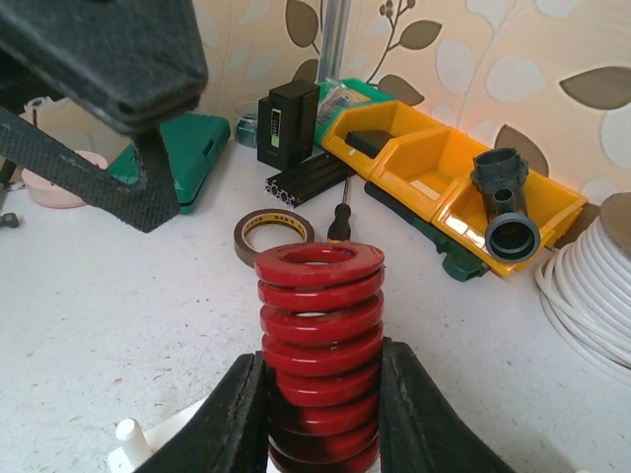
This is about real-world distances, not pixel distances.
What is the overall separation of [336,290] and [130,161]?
502 mm

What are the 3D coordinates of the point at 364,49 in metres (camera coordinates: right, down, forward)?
(0.099, -0.354, 0.729)

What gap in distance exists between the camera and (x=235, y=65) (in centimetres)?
68.4

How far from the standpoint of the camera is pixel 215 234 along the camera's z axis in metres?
0.485

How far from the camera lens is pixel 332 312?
3.37 inches

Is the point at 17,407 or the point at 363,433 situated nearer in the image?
the point at 363,433

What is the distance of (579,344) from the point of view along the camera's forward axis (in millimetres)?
412

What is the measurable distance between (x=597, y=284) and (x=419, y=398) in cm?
43.3

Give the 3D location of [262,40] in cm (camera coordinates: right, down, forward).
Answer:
(-9.1, -35.3, 69.2)

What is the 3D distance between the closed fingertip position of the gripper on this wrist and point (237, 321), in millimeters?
308

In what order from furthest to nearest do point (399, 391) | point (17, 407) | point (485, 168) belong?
1. point (485, 168)
2. point (17, 407)
3. point (399, 391)

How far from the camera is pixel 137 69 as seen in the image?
0.087m

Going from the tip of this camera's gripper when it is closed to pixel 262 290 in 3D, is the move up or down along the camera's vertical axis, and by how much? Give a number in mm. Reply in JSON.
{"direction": "up", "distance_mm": 20}

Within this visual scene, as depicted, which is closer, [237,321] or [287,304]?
[287,304]

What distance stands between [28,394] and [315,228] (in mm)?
344

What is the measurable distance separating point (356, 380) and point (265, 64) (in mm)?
734

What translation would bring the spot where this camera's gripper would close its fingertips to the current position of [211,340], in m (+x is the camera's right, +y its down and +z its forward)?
(-0.099, 0.069, 0.274)

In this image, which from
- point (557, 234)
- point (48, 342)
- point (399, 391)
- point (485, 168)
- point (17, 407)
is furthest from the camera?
point (557, 234)

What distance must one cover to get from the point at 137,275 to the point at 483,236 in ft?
1.345

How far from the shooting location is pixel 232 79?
69.6cm

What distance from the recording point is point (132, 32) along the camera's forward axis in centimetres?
8.6

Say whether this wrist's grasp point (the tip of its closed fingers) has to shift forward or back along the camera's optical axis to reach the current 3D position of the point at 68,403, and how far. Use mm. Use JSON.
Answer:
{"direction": "forward", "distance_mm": 213}

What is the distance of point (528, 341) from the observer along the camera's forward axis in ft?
1.366

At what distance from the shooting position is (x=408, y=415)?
0.063 meters

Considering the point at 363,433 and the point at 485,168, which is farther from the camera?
the point at 485,168

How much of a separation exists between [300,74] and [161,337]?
60.9cm

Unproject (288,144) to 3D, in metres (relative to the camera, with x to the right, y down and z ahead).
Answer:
(-0.037, -0.138, 0.583)
